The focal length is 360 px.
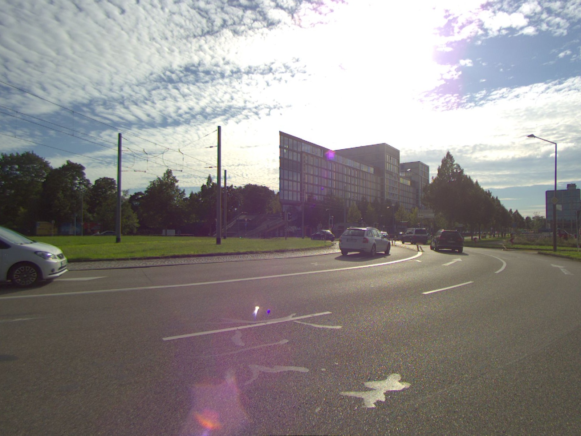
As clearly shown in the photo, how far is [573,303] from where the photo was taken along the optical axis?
22.9 ft

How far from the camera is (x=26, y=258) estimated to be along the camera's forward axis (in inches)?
343

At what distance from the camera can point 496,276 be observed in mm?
10524

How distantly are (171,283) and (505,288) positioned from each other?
8265mm

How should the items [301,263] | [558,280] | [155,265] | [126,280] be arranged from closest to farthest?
[126,280] < [558,280] < [155,265] < [301,263]

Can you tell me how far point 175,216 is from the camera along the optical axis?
230ft

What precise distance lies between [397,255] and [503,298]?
995cm

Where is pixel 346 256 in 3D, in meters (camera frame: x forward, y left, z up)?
(16.55, -2.64, -1.72)

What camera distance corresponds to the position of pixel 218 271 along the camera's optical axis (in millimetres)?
10981

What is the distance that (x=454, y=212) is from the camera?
190 feet

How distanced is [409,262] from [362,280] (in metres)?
5.61

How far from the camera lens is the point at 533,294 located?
7937mm

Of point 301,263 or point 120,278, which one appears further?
point 301,263

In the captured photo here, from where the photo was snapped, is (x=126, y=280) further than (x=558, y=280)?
No

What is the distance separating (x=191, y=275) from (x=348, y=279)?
4297 mm

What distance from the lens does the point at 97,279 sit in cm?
929

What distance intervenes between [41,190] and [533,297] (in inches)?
3603

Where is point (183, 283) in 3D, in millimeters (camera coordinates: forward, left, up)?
(8873, 2604, -1541)

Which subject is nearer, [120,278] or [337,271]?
[120,278]

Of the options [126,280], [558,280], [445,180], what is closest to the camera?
[126,280]

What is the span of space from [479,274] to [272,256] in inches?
324

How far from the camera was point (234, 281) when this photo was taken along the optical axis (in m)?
9.03

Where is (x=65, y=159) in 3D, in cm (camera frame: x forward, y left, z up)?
(7750, 4740, 1186)
